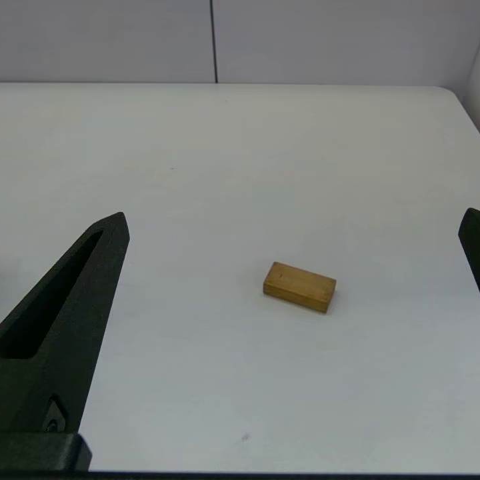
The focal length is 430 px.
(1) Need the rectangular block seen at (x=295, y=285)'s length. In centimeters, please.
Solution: 5.6 centimeters
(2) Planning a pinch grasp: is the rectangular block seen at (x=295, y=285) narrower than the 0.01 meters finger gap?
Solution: No
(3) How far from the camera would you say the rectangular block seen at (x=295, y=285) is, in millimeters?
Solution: 356 millimeters
